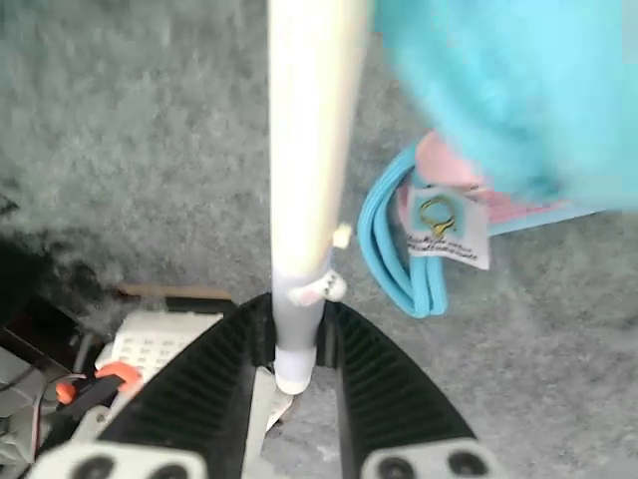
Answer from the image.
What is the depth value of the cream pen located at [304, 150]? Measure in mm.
80
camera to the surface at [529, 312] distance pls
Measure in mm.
200
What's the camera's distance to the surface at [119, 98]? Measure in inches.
6.3
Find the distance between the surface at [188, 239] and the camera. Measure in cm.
20.1
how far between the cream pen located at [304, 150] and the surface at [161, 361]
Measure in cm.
19.5
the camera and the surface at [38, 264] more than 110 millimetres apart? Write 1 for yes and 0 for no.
1
